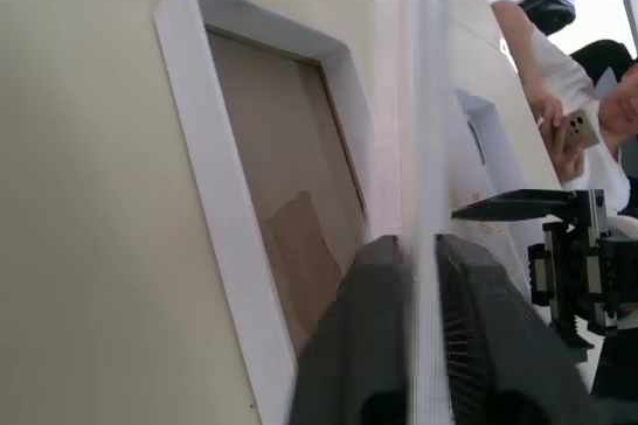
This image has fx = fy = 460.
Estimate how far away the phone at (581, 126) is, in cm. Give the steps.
Real span ≈ 6.8 cm
Opposite edges: (581, 110), (581, 146)
Apparent span = 146 − 110 = 36 px
Depth = focal length × real span / apparent span = 460 × 6.8 / 36 = 86.9 cm
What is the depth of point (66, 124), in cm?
12.5
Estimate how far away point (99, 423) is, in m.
0.106
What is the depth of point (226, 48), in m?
0.188
